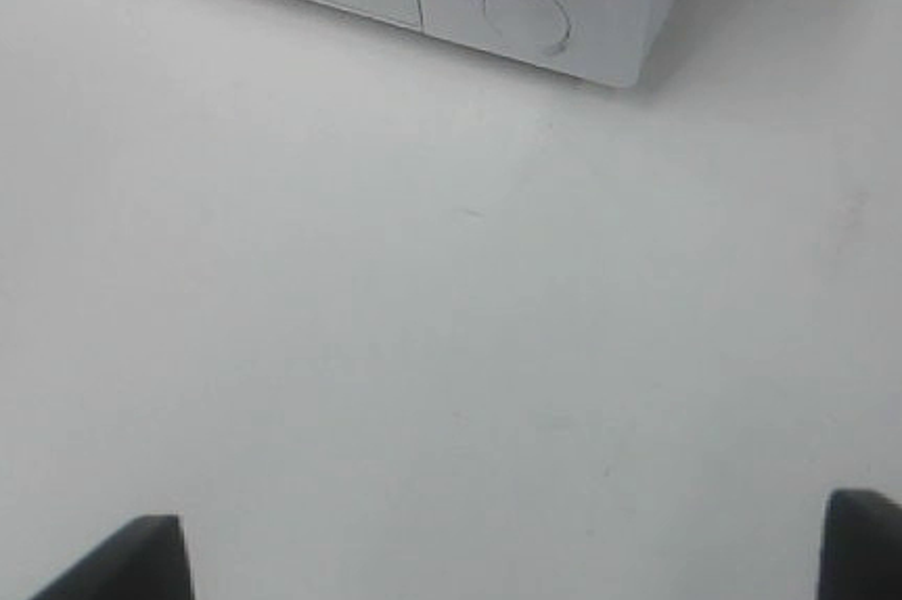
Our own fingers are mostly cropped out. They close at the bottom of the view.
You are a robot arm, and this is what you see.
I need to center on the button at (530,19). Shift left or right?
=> right
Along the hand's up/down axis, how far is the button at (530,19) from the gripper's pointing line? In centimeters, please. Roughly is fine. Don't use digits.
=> up three centimetres
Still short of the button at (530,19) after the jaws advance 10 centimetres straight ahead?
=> yes
